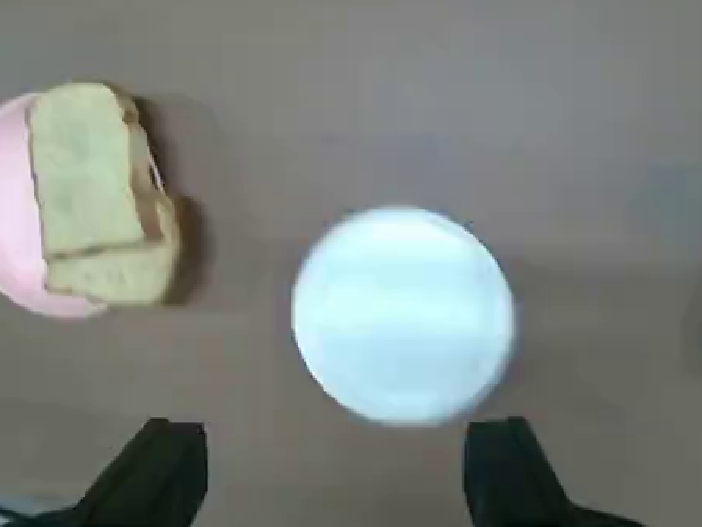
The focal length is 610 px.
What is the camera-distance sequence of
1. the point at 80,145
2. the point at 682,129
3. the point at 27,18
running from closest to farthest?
the point at 682,129 → the point at 80,145 → the point at 27,18

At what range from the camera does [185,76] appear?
1.752ft

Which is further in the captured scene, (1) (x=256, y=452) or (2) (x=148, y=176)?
(1) (x=256, y=452)

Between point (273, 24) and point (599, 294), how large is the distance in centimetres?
35.9

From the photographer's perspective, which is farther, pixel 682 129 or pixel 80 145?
pixel 80 145

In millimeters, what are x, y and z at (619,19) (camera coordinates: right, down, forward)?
(214, -195, 465)

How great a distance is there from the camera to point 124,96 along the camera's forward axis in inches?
19.73

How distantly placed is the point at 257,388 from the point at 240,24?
325mm

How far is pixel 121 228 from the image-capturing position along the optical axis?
20.16 inches

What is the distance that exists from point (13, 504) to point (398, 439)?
0.402m

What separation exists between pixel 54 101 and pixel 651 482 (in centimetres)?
60.3

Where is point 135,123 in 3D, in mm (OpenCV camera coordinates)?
(-176, -115, 500)

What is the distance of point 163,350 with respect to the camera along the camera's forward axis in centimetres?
57.8

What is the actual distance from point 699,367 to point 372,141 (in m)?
0.335

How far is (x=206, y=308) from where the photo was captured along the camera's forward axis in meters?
0.564

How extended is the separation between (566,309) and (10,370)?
0.531m

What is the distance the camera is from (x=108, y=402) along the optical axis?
596 millimetres

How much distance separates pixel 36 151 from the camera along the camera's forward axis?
523 millimetres

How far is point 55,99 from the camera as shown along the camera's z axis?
1.673ft

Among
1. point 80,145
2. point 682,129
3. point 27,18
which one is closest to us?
point 682,129

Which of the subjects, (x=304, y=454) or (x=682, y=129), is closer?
(x=682, y=129)

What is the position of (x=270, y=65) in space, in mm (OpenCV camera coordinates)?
(-69, -171, 520)

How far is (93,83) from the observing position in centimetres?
49.7
